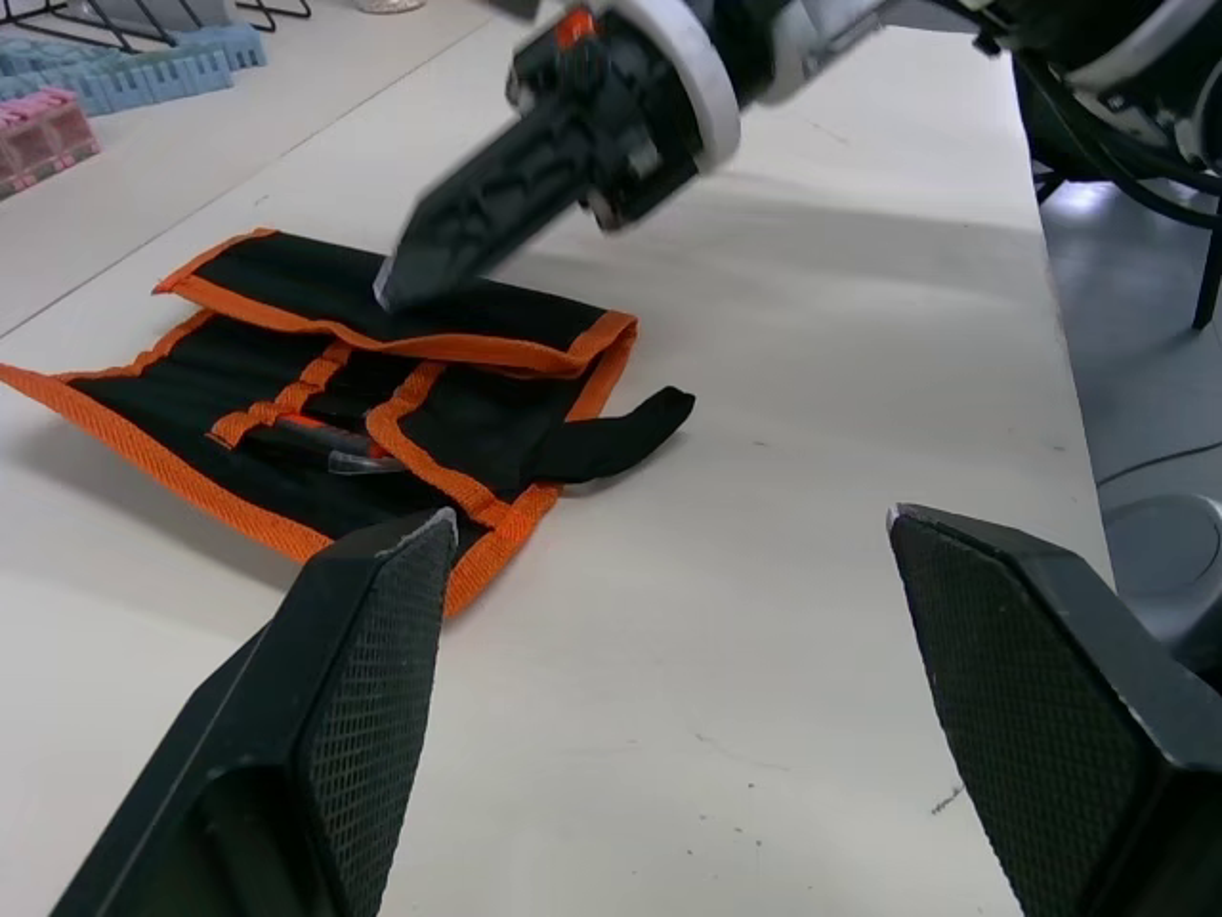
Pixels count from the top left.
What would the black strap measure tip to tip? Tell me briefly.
The longest side of the black strap is approximately 5.3 centimeters.
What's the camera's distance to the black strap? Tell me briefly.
Measured from the camera, the black strap is 22.2 centimeters away.
